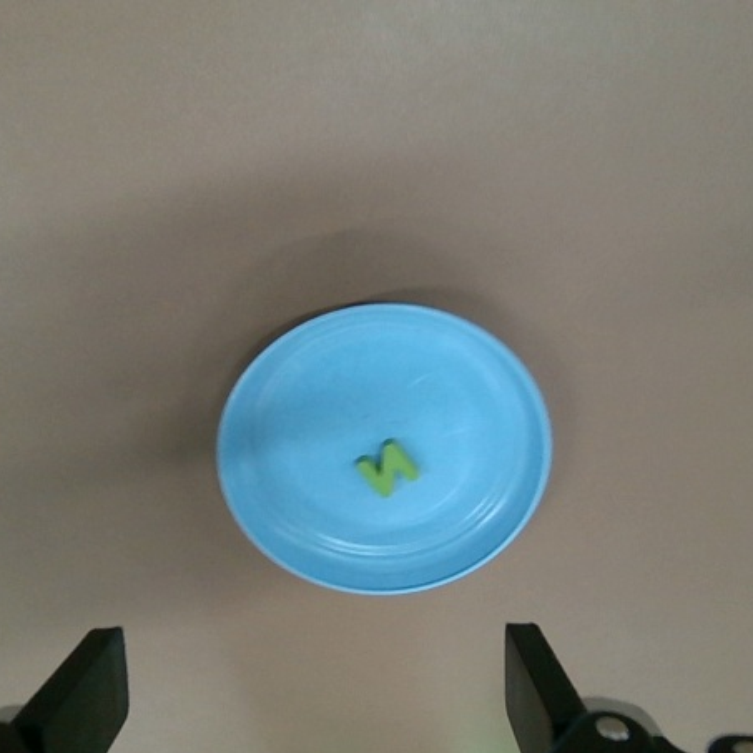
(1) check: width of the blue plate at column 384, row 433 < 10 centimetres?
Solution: no
